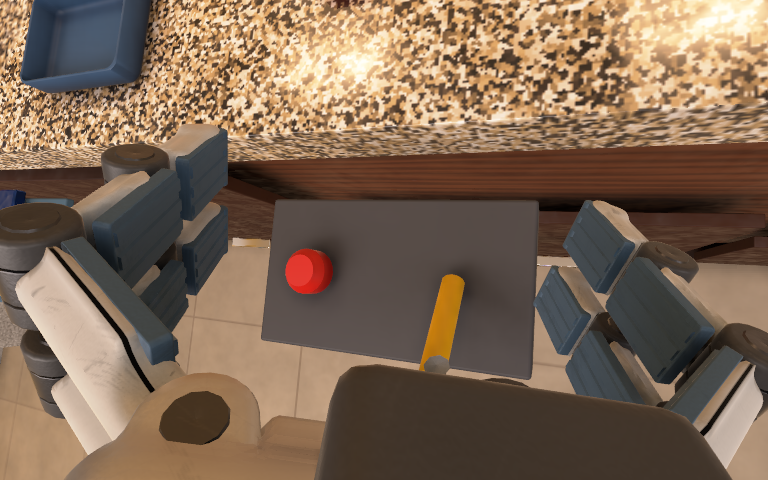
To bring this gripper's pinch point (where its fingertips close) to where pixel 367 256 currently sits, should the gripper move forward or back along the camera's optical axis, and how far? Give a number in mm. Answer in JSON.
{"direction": "forward", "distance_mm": 91}

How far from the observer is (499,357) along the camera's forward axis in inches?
8.22

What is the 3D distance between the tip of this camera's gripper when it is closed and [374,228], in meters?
0.092

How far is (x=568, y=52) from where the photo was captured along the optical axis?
9.61 inches

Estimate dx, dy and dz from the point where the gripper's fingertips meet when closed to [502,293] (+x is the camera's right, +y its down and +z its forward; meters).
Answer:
(0.055, 0.032, 0.062)

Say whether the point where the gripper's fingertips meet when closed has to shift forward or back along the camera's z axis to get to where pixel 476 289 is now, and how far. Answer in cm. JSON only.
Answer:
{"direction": "forward", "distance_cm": 6.7}

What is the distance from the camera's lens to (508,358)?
0.680 feet

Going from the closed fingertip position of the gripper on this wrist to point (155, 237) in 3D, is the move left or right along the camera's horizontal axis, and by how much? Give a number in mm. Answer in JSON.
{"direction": "left", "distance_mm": 59}

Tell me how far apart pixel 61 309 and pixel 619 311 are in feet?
0.417

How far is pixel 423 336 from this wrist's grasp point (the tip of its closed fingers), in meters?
0.095

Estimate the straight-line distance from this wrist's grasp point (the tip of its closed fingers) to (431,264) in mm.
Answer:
82

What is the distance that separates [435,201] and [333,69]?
14.0 centimetres

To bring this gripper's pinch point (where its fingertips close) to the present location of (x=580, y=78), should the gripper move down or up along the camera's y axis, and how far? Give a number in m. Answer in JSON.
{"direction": "up", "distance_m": 0.088}

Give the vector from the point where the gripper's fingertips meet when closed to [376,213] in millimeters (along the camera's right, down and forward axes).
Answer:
(-9, -10, 93)

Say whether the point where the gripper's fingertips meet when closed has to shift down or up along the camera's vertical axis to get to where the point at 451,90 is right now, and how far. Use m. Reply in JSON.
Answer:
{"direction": "up", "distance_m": 0.091}

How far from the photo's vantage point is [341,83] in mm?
297

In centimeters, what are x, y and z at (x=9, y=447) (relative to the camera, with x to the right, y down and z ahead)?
(-156.5, 86.7, 174.2)

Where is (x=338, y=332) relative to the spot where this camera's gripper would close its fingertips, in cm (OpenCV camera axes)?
(-3.1, 5.9, 9.2)

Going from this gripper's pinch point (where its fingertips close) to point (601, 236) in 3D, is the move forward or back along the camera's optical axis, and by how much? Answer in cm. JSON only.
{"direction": "back", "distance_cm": 2.0}

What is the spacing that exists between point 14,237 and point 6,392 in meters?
2.414
